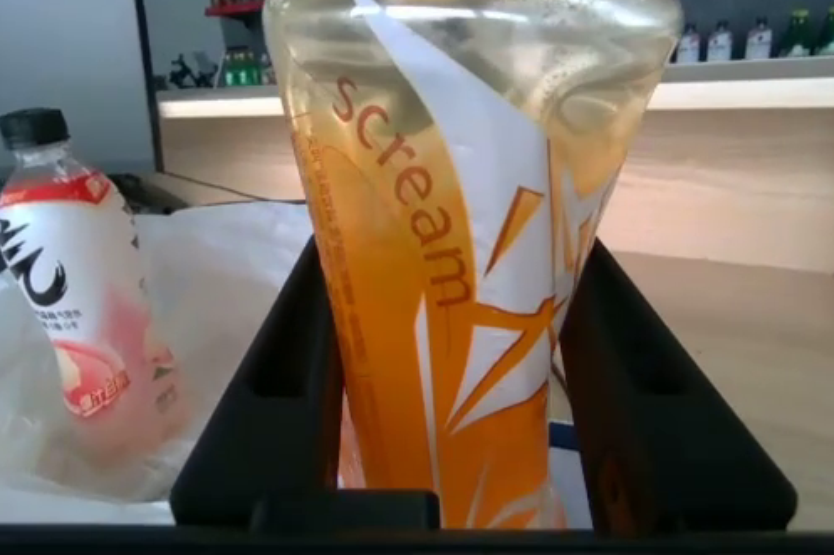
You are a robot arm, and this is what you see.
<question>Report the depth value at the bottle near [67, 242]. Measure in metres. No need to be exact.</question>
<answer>approximately 0.29 metres</answer>
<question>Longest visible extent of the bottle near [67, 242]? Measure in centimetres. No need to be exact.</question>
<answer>approximately 21 centimetres</answer>
